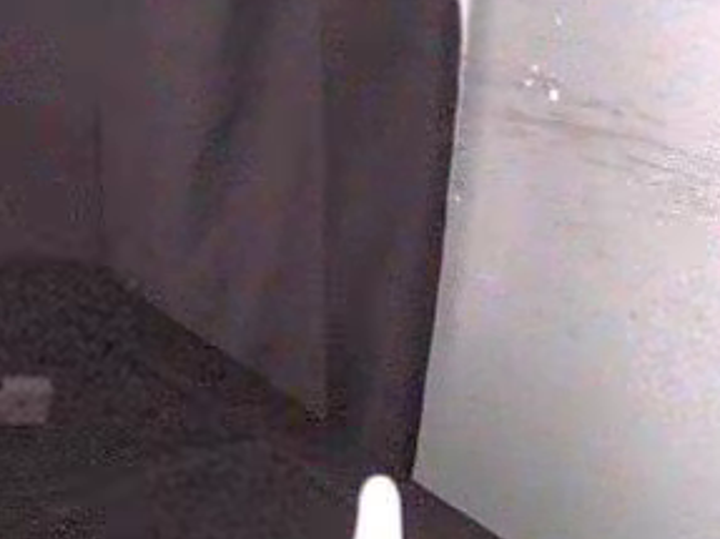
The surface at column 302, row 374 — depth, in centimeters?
About 98.2 cm
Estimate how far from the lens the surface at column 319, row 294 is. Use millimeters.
About 953 mm
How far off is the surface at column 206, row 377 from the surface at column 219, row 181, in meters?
About 0.248 m
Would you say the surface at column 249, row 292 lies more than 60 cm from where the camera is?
Yes
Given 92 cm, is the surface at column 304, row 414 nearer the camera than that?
Yes
